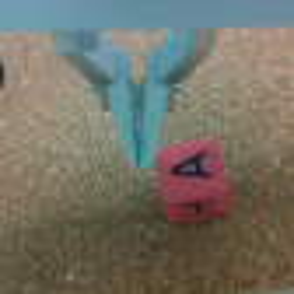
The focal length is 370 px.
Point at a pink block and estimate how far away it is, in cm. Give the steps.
Position in the image: (190, 183)
Opposite edges: (185, 144), (200, 216)
Size in pixels = sqrt((200 - 185)^2 + (216 - 144)^2) = 74 px
Physical size: about 4.1 cm
Depth = focal length * physical size / size in pixels = 370 * 4.1 / 74 = 20.5 cm
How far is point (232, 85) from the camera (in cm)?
25.7
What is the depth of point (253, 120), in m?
0.240
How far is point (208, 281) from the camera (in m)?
0.198
